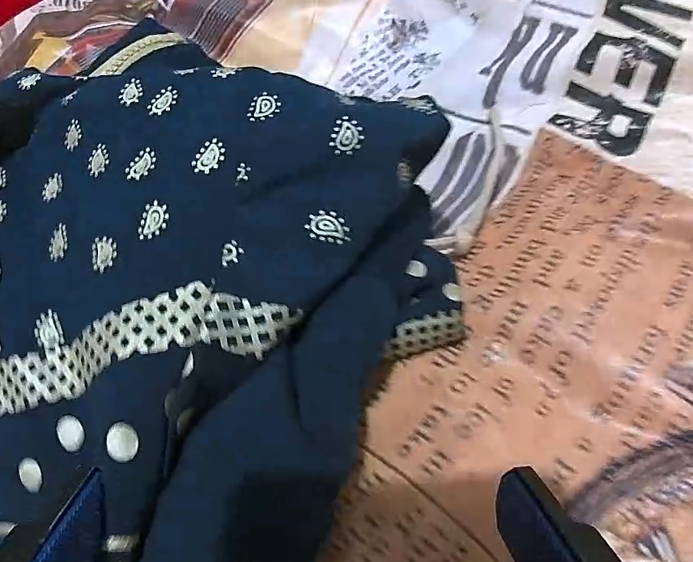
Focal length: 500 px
1. Could you tell me how far apart the navy garment located at 171,271 and the spot at 543,214 really are? (Use "null" if it's out of view.)
approx. 0.136 m
